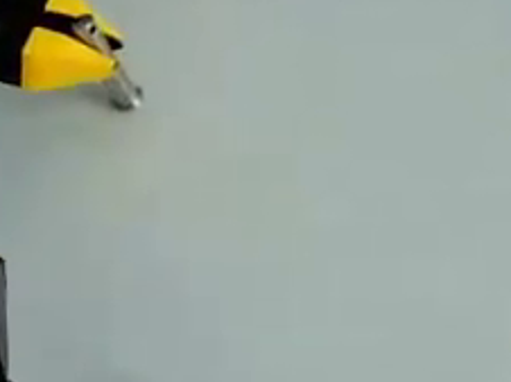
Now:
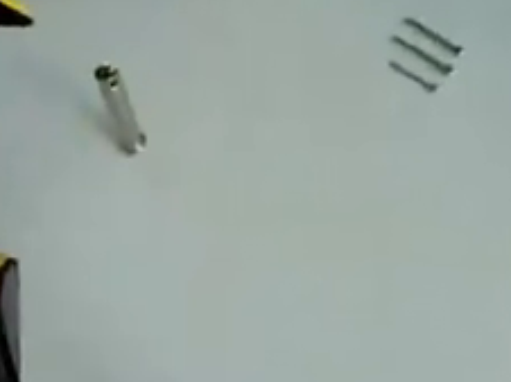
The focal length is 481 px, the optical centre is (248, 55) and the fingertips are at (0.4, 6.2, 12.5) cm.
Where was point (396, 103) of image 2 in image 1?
out of view
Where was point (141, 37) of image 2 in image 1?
[110, 16]
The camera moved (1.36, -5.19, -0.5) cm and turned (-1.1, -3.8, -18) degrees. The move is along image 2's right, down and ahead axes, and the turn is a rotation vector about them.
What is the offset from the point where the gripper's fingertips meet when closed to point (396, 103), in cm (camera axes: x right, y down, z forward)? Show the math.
Same point in image 1: out of view, so can't triangulate
Estimated depth ≈ 30.0 cm
Right of the camera ≈ 9.5 cm
Down from the camera ≈ 3.1 cm
Offset = (right, down, depth) − fingertips = (9.5, 3.1, 30.0) − (0.4, 6.2, 12.5) = (9.1, -3.1, 17.5) cm
If I closed now, would that point be between the fingertips? no
